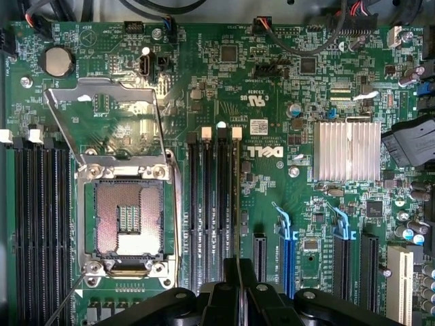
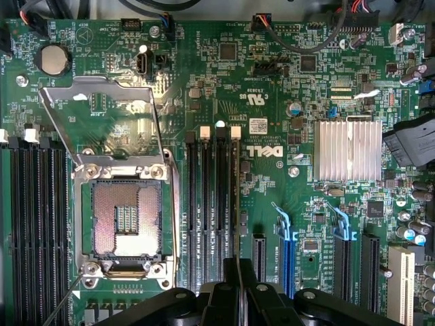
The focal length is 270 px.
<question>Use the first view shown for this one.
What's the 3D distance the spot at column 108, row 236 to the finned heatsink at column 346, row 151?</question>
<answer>roughly 18.4 cm</answer>
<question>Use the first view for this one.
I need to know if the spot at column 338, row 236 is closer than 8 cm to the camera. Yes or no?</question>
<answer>no</answer>
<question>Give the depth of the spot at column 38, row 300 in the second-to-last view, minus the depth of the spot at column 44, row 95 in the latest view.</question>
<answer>5.4 cm</answer>
